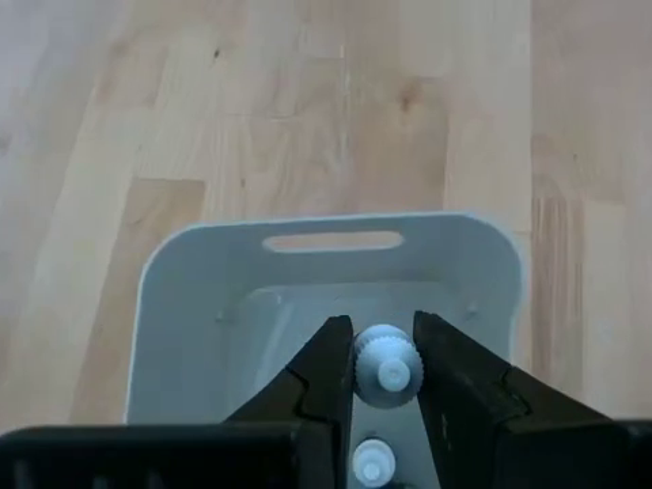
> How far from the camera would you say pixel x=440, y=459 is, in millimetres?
83 mm
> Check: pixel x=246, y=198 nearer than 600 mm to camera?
yes
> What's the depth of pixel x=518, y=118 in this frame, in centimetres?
24.4 cm
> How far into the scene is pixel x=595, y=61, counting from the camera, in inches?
9.7 in
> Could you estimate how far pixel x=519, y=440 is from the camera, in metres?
0.054 m
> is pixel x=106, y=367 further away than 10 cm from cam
yes
